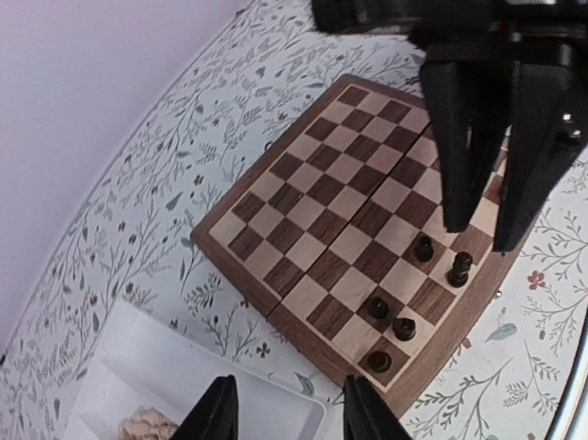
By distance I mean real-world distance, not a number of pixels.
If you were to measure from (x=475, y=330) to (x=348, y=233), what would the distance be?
14.4 cm

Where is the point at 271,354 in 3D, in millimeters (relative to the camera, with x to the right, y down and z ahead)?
(-20, 126, 303)

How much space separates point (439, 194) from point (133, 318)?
363 mm

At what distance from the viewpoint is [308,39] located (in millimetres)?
530

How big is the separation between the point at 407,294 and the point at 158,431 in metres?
0.275

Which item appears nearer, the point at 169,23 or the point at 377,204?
the point at 377,204

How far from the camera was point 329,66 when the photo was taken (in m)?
0.473

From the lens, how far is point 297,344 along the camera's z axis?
0.275m

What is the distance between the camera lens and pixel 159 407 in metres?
0.308

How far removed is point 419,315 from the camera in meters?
0.253

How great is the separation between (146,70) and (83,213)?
11.87 inches

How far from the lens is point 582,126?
0.359 ft

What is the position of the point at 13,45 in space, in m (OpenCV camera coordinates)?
(-0.438, -0.274, 0.360)

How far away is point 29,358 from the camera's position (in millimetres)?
413

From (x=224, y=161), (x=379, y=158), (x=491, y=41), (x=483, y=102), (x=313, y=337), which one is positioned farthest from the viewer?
(x=224, y=161)

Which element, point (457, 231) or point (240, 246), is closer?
point (457, 231)

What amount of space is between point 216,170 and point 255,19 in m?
0.411

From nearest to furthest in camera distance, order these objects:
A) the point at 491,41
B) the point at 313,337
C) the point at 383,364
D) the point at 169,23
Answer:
the point at 491,41 → the point at 383,364 → the point at 313,337 → the point at 169,23

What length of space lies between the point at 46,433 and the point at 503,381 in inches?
22.40

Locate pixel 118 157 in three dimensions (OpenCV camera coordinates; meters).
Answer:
(-0.318, -0.114, 0.559)

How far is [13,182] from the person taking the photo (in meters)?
0.435

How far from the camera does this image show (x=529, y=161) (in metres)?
0.108

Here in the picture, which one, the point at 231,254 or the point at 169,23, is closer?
the point at 231,254
